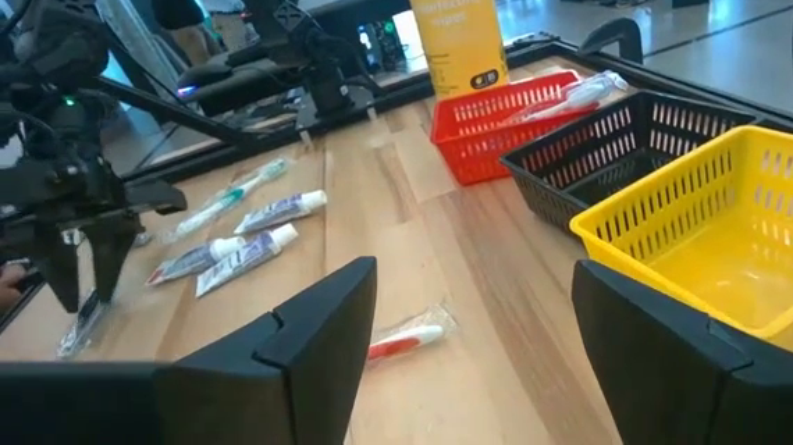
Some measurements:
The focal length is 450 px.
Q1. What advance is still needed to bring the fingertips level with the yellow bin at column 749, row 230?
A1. 0.17 meters.

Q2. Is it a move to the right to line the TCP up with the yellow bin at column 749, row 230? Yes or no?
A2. Yes.

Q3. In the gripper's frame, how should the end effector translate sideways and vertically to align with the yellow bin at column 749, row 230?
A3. Right 0.19 meters, down 0.07 meters.

